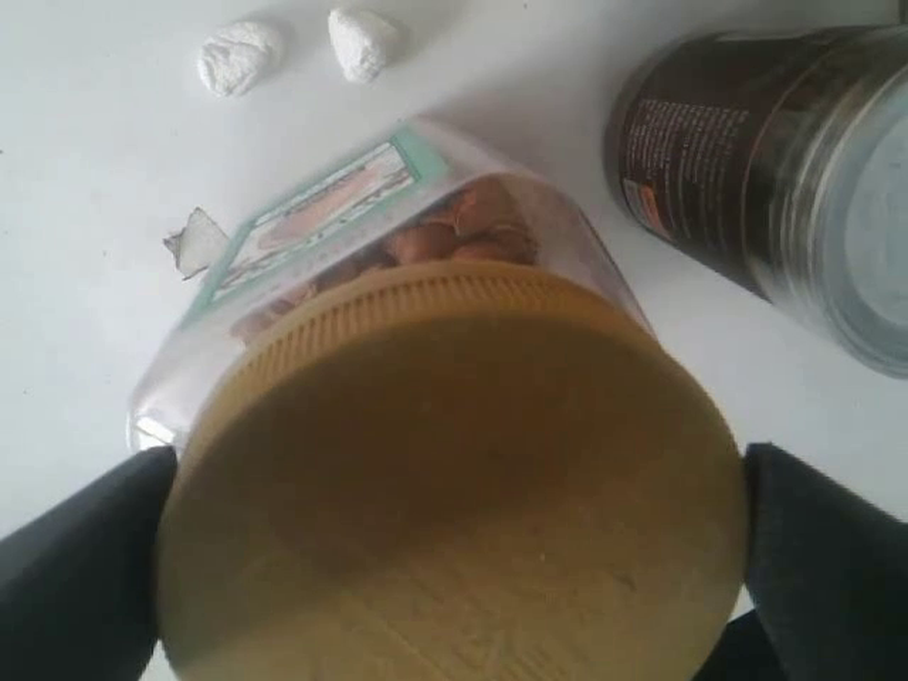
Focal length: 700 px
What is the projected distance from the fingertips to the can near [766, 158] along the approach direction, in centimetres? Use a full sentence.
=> The gripper's remaining advance to be level with the can near [766, 158] is 5.8 cm.
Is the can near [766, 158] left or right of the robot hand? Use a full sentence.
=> To grasp the can near [766, 158], the jaws have to slide right.
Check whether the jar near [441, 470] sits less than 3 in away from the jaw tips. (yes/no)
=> Yes
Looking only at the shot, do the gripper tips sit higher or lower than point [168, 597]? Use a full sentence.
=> In the shot, the gripper tips appear higher than point [168, 597].
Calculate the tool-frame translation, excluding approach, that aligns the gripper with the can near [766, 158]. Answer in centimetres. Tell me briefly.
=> It's 6.9 cm to the right and 4.8 cm up.
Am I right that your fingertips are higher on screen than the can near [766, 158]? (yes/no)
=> No.
